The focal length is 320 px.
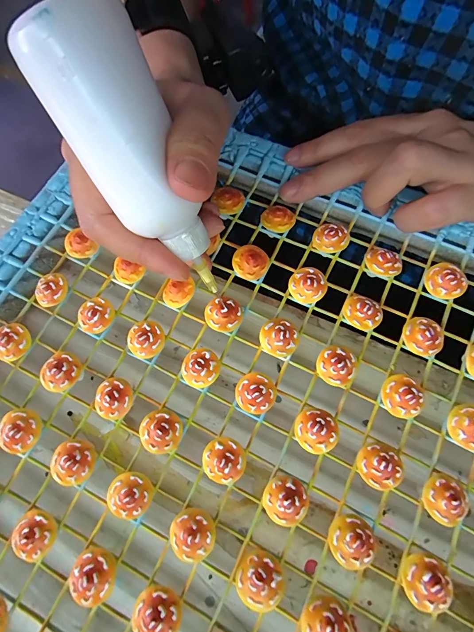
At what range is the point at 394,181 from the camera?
155 millimetres

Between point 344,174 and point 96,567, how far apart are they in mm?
223

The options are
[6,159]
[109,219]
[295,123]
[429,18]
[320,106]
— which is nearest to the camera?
[109,219]

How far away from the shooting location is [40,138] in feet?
4.542

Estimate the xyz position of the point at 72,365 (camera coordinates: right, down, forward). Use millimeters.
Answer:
(-84, 25, 164)

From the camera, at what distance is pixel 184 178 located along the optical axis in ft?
0.349

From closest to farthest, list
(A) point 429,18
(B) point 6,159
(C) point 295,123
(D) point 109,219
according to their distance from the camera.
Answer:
(D) point 109,219 < (A) point 429,18 < (C) point 295,123 < (B) point 6,159

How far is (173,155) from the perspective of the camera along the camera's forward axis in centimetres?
11.1

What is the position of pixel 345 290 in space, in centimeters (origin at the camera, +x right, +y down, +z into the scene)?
(5.9, -1.4, 17.6)

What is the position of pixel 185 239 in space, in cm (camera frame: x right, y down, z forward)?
(-2.1, -3.1, 13.2)

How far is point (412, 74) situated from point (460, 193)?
76 mm

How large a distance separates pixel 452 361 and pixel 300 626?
0.140m

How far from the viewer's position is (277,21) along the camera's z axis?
276 mm

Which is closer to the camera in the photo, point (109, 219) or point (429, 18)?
point (109, 219)

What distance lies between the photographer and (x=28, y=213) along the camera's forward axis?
0.655 feet

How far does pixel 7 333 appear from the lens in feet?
0.555

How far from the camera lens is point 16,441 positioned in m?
0.152

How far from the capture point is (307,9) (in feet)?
0.640

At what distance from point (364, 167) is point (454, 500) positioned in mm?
163

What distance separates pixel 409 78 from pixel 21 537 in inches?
11.56

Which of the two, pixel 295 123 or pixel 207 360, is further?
pixel 295 123

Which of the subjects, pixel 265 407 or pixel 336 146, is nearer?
pixel 265 407

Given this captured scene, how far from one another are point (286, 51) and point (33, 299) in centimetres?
27.6
